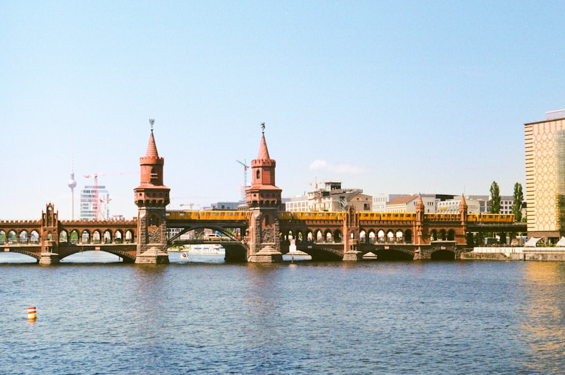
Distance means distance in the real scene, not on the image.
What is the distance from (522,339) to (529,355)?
7.01m

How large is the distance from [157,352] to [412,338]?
790 inches

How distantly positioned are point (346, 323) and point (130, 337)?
63.4 feet

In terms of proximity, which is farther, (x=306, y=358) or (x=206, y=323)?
(x=206, y=323)

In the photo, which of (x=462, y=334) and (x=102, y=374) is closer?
(x=102, y=374)

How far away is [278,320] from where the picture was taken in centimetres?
7653

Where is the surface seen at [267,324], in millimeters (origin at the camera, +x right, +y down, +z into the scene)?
(-1286, 12155, 73914)

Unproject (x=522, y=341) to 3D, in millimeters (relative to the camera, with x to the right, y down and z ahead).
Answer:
(18339, 11756, 63384)

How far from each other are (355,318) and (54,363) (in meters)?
31.1

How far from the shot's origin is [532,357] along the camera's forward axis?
56495 mm

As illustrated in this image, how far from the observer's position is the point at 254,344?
62828 millimetres

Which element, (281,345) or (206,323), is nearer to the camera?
(281,345)

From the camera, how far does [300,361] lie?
186ft

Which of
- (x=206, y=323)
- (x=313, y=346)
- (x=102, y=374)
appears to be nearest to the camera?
(x=102, y=374)

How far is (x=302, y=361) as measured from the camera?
2223 inches

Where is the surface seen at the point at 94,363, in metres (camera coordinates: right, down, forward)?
(-12.55, 11.76, 55.77)

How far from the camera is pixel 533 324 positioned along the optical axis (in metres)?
71.7

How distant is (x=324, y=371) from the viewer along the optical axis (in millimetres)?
53219

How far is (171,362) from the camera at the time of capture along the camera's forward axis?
2221 inches

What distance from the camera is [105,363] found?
56009mm

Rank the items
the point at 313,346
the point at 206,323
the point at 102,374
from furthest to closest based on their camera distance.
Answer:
the point at 206,323 > the point at 313,346 > the point at 102,374

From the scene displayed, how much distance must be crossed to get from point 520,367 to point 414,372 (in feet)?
23.0

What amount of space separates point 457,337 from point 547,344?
283 inches
